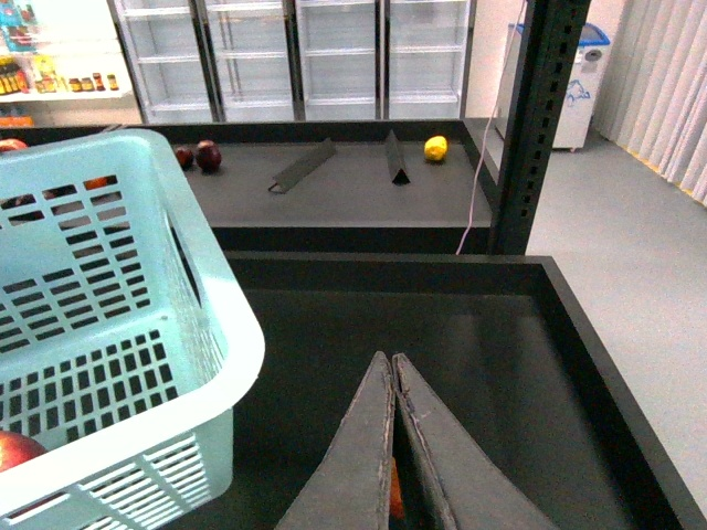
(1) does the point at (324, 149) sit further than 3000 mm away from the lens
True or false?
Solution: false
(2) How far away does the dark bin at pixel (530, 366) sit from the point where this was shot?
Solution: around 654 mm
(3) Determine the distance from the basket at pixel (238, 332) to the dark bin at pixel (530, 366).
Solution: around 560 mm
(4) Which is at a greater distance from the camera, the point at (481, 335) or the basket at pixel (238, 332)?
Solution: the point at (481, 335)
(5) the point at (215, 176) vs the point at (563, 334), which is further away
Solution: the point at (215, 176)
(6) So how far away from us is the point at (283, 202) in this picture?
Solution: around 1099 mm
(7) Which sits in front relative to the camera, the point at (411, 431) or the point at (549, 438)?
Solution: the point at (411, 431)
